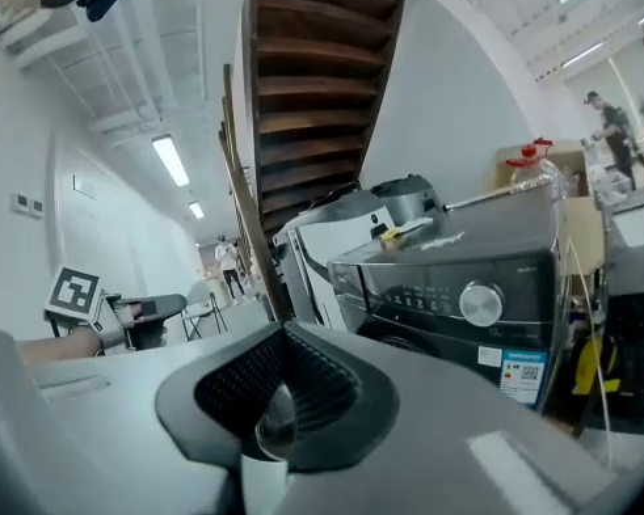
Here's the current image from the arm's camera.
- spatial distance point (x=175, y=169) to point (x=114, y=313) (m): 2.6
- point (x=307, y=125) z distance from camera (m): 1.3
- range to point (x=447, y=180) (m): 1.4
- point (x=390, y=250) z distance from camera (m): 0.5
